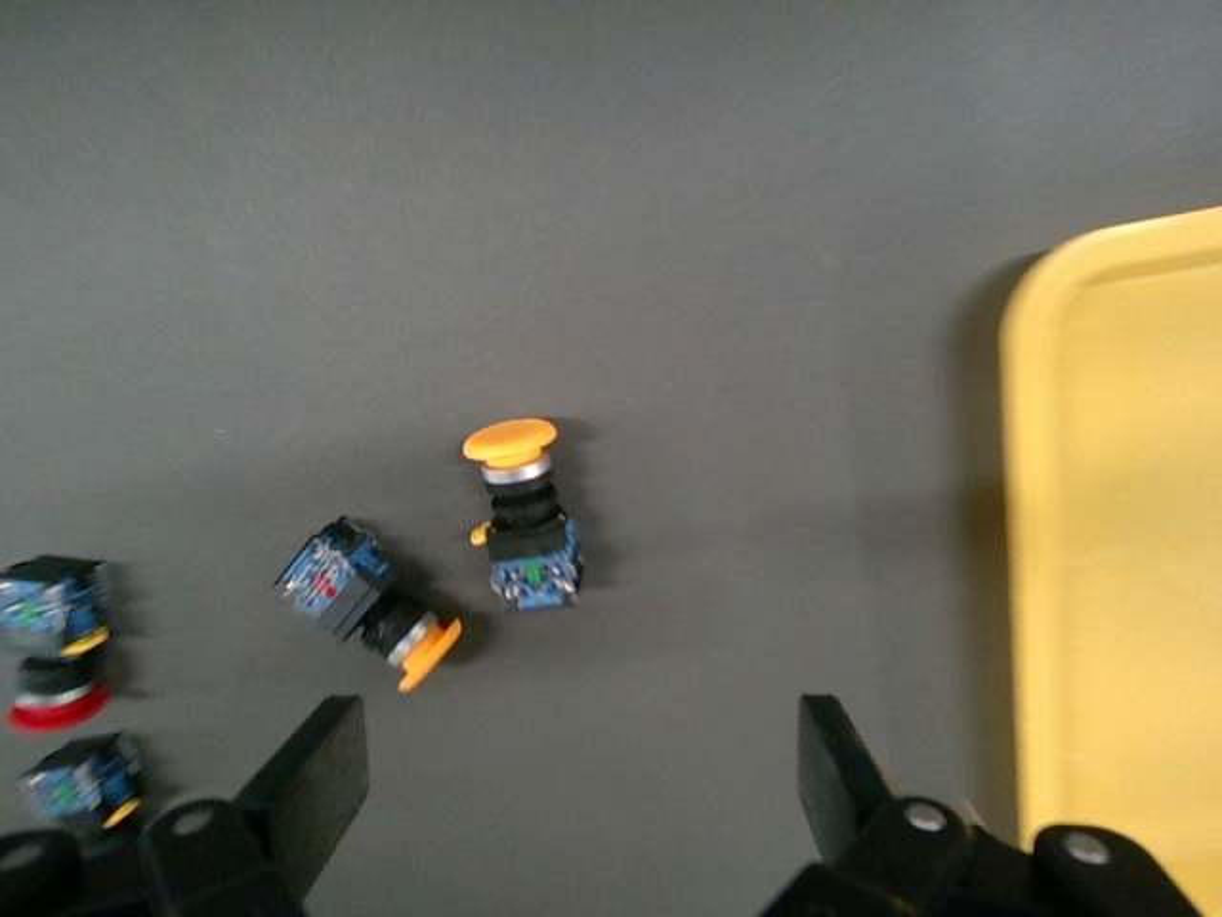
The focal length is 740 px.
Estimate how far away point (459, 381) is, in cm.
32.1
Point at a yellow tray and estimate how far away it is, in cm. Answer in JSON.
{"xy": [1114, 323], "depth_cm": 28.9}
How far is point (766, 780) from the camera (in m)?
0.366
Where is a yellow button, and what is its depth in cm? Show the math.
Location: (510, 444)
Edges: (465, 453), (557, 435)
Size in the image = sqrt((557 - 465)**2 + (453 - 435)**2) = 94 px
True size ~ 3.8 cm
Depth = focal length * true size / size in the image = 740 * 3.8 / 94 = 29.9 cm
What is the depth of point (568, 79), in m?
0.283
